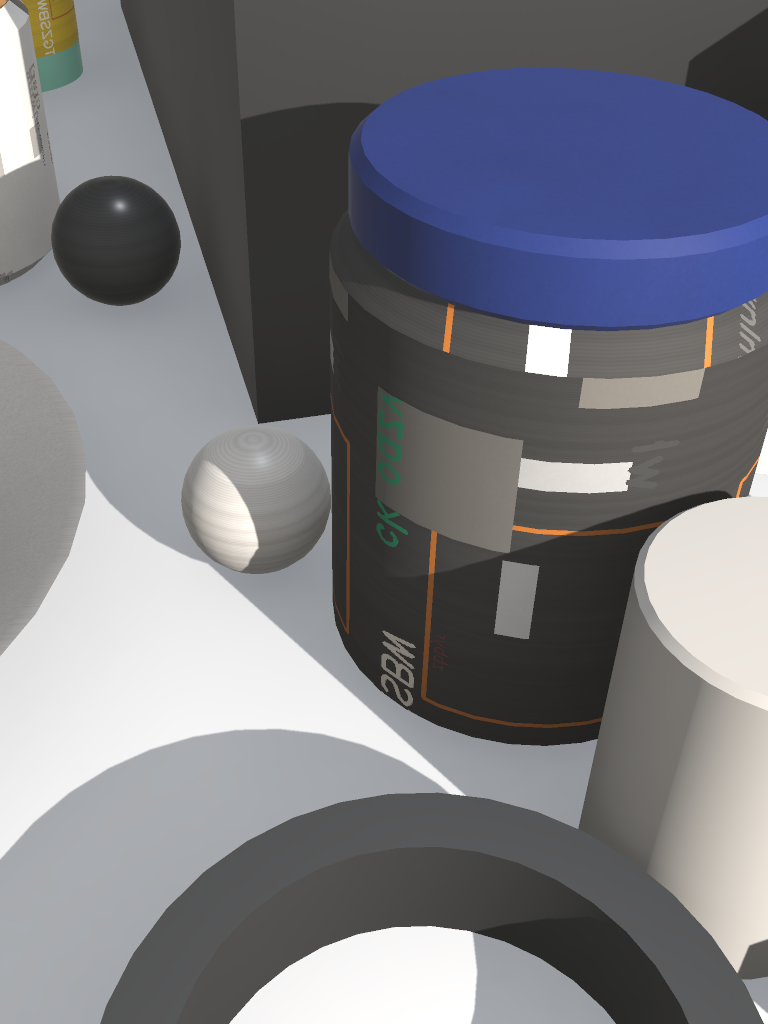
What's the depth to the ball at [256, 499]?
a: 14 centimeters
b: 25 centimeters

b

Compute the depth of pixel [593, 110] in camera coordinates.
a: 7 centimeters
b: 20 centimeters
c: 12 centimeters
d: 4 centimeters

b

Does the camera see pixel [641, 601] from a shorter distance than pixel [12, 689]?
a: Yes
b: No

a

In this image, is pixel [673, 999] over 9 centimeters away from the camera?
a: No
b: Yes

b

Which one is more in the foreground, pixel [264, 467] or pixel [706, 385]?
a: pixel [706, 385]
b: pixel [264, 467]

a

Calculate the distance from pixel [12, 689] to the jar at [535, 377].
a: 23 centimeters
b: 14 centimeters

b

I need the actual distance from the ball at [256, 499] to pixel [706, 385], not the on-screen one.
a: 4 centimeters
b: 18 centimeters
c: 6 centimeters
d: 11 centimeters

d

